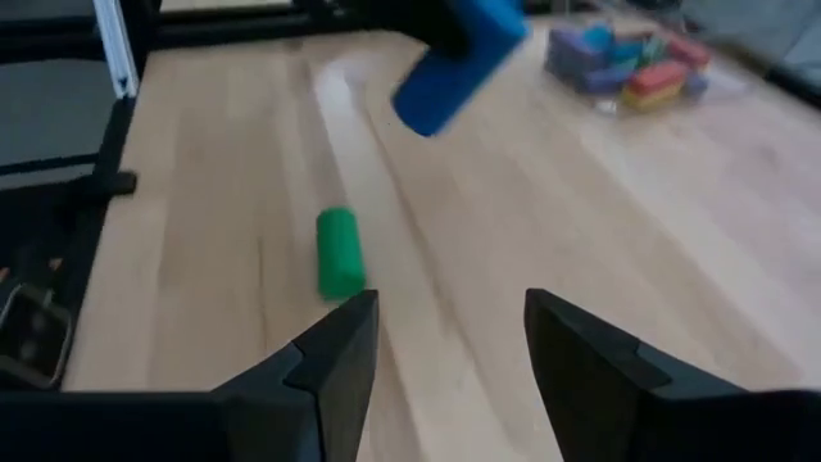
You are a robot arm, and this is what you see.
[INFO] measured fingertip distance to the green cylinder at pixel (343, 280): 16.6 cm
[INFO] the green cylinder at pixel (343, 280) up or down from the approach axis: down
